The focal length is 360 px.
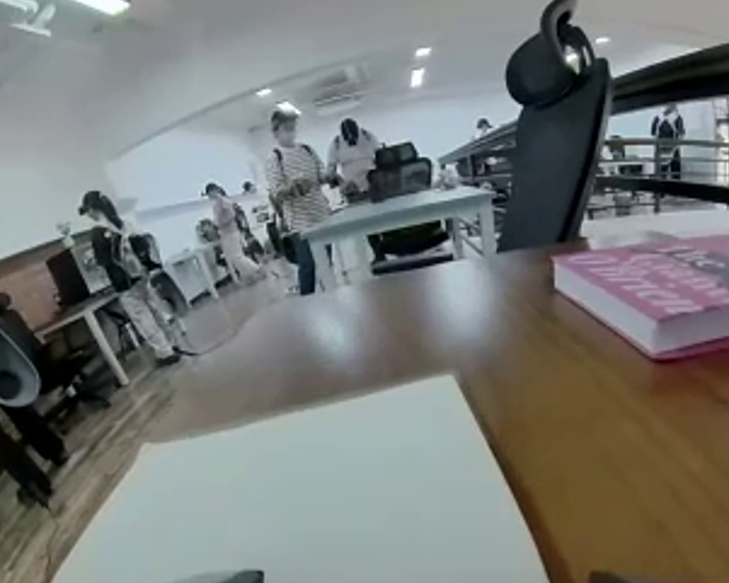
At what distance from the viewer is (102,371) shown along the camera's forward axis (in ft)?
9.76

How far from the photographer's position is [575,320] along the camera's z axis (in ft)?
0.83

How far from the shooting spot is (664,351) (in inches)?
6.81

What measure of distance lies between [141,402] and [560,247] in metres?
2.78

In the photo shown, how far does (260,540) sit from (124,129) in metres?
4.96

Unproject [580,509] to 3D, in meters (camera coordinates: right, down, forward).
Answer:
(0.078, 0.076, 0.101)

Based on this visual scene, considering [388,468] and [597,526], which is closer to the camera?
[597,526]

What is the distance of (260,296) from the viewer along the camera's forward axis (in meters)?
4.53

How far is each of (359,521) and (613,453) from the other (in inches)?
4.41

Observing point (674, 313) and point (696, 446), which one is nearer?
point (696, 446)

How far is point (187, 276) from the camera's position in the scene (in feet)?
17.51

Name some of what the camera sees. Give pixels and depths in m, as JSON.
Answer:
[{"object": "pink book", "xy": [701, 291], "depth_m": 0.182}]

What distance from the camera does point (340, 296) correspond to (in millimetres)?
481

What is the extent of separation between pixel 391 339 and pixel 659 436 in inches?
8.37

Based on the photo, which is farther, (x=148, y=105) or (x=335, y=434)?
(x=148, y=105)

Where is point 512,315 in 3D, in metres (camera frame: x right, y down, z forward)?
(0.121, 0.016, 0.288)

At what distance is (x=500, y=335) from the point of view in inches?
10.20

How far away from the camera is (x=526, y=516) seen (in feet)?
0.35
